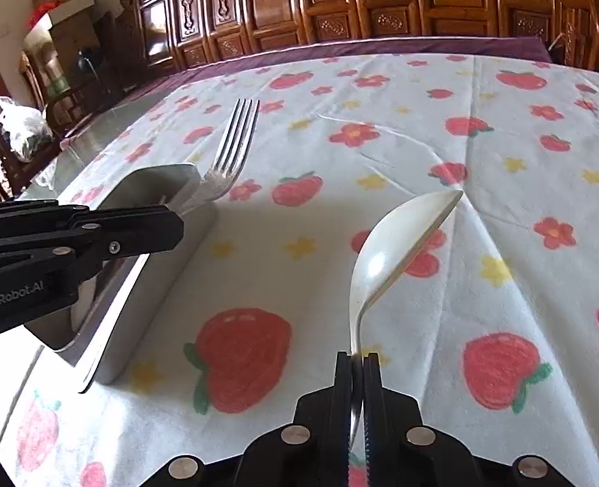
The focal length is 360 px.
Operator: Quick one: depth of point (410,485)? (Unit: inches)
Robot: It's roughly 2.3 in from the lens.
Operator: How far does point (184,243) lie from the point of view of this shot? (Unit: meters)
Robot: 0.306 m, roughly.
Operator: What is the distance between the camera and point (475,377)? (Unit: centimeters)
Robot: 17.2 cm or so.
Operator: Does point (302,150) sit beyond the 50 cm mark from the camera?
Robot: No
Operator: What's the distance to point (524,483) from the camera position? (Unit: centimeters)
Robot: Roughly 4.9 cm from the viewpoint.
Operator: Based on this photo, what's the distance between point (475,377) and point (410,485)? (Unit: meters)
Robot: My estimate is 0.137 m.
